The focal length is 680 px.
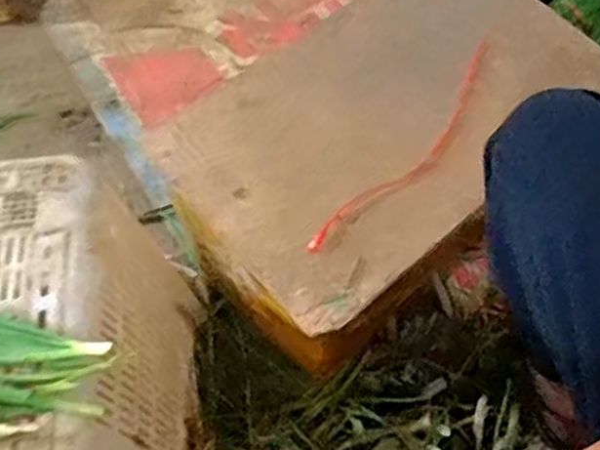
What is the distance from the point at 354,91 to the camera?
2.470 ft

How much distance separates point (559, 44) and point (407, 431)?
472mm

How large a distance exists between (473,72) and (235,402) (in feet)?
1.61

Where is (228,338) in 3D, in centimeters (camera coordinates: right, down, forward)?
(-9.2, 15.0, 92.3)

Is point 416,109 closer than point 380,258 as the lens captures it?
No

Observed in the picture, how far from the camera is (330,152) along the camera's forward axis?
0.72 meters

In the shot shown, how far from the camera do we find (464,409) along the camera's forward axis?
0.83m

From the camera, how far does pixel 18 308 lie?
2.024 ft

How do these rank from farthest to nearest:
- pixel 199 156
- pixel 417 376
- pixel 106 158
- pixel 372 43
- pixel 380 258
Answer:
pixel 106 158, pixel 417 376, pixel 372 43, pixel 199 156, pixel 380 258

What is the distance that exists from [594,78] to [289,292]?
1.382ft

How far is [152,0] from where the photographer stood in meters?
1.24

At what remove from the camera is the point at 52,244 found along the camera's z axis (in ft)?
2.12

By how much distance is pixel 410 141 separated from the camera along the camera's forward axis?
0.72 metres

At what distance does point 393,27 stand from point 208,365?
1.577 feet

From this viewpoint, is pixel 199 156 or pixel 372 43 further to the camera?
pixel 372 43

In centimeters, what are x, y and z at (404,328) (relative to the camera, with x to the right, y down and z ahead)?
(14.1, 14.0, 91.5)

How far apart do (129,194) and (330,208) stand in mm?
475

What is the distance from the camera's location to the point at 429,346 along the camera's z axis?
2.939ft

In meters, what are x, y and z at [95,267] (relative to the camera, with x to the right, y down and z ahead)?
(-0.186, 0.039, 0.654)

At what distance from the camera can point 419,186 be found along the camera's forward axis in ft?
2.23

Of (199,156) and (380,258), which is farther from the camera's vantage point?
(199,156)

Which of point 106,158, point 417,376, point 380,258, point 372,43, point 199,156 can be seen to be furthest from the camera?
point 106,158

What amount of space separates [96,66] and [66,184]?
56.1cm
